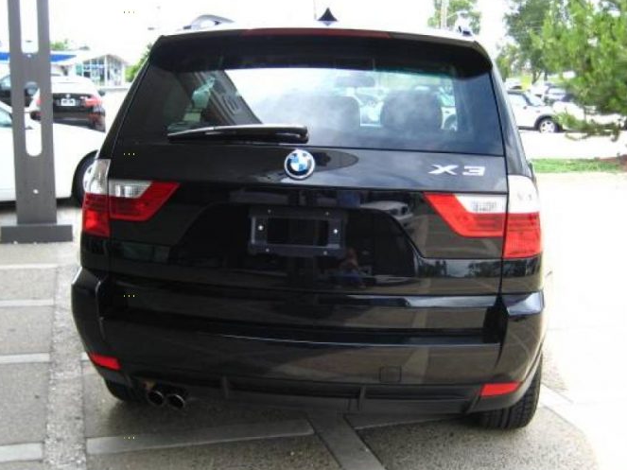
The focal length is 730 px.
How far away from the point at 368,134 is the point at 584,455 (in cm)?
186

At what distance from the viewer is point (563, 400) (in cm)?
401

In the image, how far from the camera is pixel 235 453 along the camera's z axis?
331 centimetres

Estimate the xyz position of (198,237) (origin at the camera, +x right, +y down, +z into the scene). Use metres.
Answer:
(-0.44, 0.01, 2.77)

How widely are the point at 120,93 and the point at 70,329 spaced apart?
35.1 metres

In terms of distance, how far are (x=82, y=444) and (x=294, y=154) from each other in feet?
5.64

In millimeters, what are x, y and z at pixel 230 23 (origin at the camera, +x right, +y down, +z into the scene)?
(-366, -931, 3235)

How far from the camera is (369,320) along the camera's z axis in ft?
8.74

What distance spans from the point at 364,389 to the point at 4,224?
19.4 ft

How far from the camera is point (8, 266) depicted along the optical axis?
647 centimetres

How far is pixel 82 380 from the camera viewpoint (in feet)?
13.2

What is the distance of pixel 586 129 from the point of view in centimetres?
1456

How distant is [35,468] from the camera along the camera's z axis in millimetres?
3109

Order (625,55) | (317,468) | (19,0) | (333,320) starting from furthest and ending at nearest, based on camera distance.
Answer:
(625,55)
(19,0)
(317,468)
(333,320)

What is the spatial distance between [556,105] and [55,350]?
17682 millimetres

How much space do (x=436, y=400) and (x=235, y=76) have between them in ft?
4.97

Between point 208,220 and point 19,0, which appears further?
point 19,0

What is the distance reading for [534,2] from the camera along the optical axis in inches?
2400

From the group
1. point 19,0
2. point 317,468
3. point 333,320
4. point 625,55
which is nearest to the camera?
point 333,320

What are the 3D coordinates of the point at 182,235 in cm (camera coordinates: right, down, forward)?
(-50, 0, 278)

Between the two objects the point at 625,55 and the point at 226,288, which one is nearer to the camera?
the point at 226,288

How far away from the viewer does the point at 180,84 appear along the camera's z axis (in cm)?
303

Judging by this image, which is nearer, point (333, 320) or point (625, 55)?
point (333, 320)
